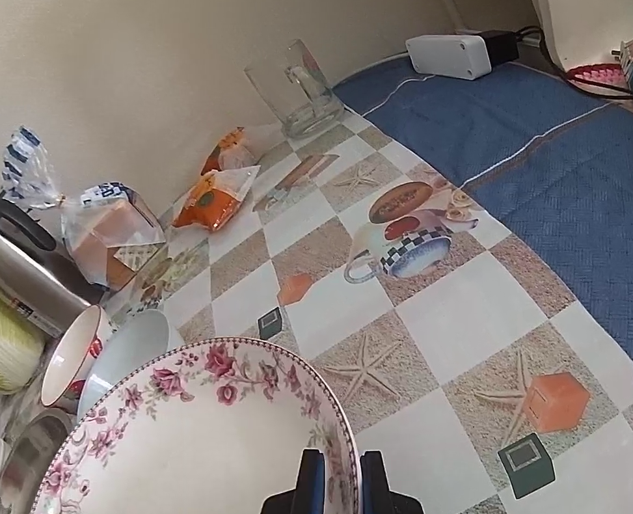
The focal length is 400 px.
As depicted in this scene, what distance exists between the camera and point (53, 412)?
27.3cm

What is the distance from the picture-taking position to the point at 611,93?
10.68 inches

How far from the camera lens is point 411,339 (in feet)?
0.689

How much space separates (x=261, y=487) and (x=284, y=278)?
0.191 meters

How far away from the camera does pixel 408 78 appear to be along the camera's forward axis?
46.4cm

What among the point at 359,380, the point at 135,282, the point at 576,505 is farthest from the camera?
the point at 135,282

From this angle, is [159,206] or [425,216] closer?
[425,216]

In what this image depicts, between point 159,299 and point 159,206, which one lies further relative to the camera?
point 159,206

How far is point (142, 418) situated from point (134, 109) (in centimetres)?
51.1

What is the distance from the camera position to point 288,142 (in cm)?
52.2

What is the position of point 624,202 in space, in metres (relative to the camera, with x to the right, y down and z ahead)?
(0.188, -0.048, 0.194)

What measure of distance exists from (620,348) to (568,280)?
50 mm

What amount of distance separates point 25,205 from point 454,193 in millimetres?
519

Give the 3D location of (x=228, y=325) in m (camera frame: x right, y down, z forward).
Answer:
(-0.070, 0.053, 0.311)

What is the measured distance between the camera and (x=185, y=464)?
160mm

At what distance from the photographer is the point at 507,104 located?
12.93 inches

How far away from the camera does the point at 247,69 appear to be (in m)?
0.467
